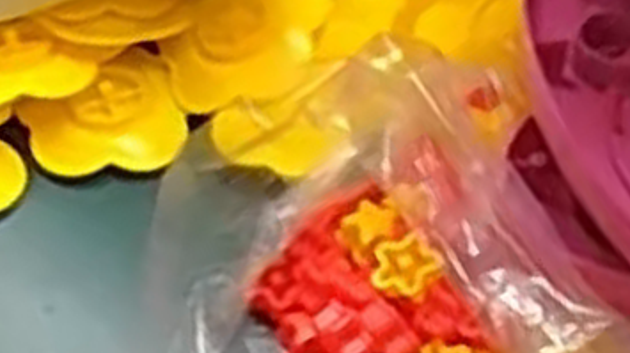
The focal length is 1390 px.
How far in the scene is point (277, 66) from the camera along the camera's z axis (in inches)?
23.78

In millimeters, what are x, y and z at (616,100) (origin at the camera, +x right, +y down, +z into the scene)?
(109, -28, 508)

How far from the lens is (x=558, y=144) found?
494mm

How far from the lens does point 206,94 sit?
607 millimetres

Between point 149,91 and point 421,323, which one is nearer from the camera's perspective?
point 421,323

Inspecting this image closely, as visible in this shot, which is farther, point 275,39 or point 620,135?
point 275,39

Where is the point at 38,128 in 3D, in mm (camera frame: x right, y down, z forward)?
(-120, -21, 597)

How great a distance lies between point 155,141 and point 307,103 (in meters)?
0.111

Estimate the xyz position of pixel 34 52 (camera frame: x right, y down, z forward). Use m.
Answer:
(-0.123, -0.054, 0.603)

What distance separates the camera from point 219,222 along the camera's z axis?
533 mm

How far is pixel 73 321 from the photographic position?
1.765ft

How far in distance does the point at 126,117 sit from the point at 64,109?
0.089ft

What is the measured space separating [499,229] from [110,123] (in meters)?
0.191

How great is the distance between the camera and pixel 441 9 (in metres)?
0.607

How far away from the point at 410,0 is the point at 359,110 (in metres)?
0.086

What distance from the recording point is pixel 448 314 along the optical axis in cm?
51.7

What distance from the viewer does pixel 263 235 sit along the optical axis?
529mm

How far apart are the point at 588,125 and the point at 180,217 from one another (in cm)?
15.6

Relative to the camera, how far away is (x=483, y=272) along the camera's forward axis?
0.497 m

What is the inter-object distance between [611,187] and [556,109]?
0.034m
